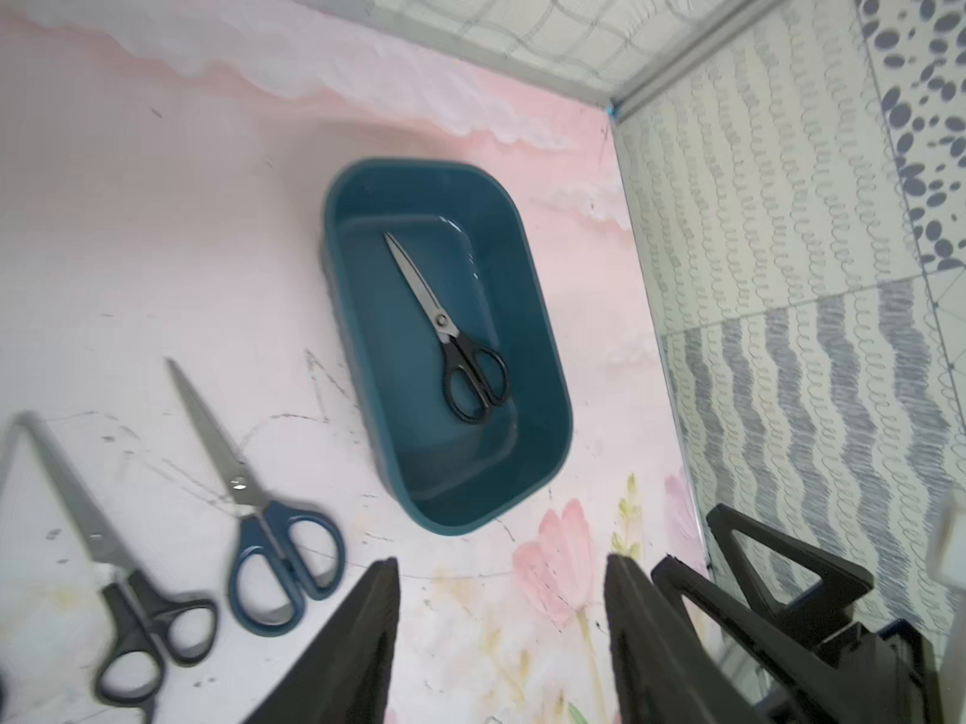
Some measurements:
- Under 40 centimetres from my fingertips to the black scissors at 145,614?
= yep
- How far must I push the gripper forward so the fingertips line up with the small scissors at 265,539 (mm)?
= 114
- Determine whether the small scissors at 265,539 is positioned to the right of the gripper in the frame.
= nope
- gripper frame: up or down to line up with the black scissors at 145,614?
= down
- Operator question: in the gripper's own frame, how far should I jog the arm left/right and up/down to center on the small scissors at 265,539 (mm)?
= 146 to the left, 122 down
